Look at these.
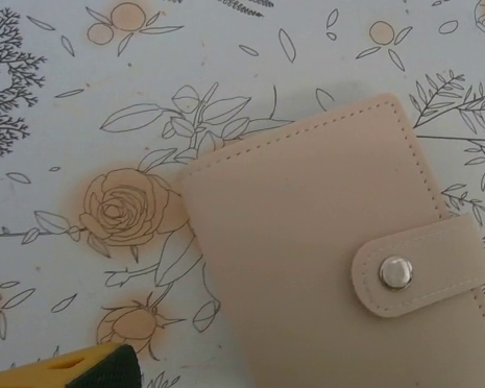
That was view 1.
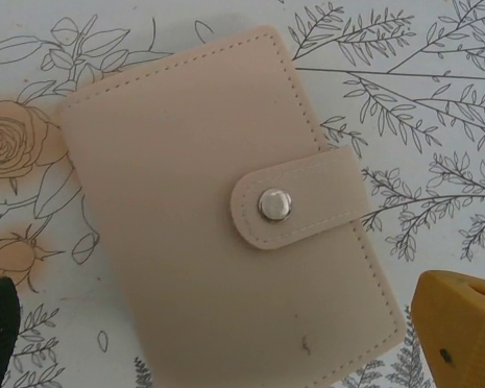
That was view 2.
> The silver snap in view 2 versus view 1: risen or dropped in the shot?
Risen
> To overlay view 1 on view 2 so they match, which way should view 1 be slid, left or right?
Left
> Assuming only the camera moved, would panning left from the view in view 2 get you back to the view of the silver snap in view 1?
Yes
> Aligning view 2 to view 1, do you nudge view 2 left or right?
Right
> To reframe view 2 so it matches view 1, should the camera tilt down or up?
Up
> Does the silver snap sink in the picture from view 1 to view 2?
No
